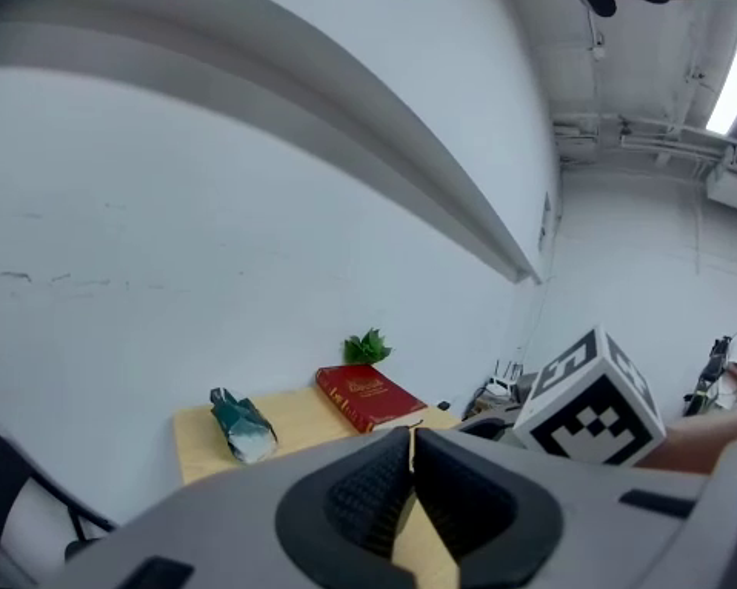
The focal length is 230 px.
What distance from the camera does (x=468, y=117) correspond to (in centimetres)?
64.7

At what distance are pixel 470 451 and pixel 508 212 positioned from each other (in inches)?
50.11

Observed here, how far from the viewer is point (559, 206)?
219.3 cm

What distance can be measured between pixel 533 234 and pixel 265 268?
1.820 meters

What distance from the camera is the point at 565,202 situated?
7.083ft

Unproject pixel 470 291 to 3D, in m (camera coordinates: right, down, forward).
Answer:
(0.586, -0.024, 1.262)

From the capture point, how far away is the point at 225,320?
48.6 cm

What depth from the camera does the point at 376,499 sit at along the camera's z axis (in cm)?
6.7

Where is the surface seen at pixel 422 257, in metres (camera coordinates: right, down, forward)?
(0.209, -0.148, 0.895)

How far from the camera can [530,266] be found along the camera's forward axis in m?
1.692

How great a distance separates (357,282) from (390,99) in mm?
495

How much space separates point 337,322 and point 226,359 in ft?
1.026

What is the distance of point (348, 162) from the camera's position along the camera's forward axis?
601 mm

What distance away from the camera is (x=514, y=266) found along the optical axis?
1.821 meters

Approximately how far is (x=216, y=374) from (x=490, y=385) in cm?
198.0

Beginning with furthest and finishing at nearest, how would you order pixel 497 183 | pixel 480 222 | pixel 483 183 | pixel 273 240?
pixel 480 222 > pixel 497 183 > pixel 483 183 > pixel 273 240

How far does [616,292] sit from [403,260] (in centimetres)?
260.8

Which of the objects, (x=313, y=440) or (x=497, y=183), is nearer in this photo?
(x=313, y=440)

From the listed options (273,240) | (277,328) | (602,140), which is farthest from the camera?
(602,140)

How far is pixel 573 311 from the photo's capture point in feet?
6.398

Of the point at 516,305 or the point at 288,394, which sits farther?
the point at 516,305

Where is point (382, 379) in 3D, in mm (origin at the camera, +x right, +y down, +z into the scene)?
(37, 253, 665)

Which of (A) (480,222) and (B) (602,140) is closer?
(A) (480,222)
